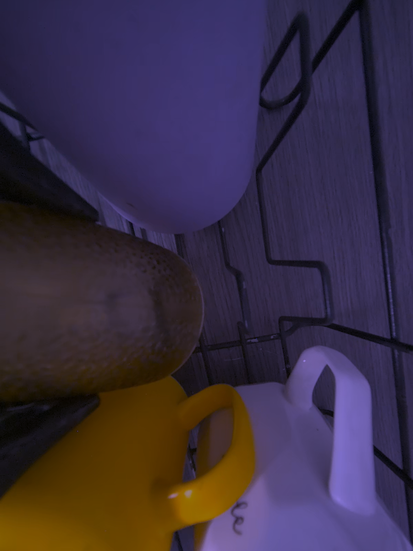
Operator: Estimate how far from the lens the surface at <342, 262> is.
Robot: 0.166 m
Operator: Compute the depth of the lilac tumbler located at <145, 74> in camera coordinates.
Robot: 0.063 m
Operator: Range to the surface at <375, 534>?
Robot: 0.061 m
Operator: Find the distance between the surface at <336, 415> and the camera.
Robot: 0.086 m
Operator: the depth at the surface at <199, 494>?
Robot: 0.071 m
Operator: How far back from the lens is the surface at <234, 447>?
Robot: 0.083 m
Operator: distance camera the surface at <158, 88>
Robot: 0.066 m
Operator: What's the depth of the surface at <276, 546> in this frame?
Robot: 0.059 m
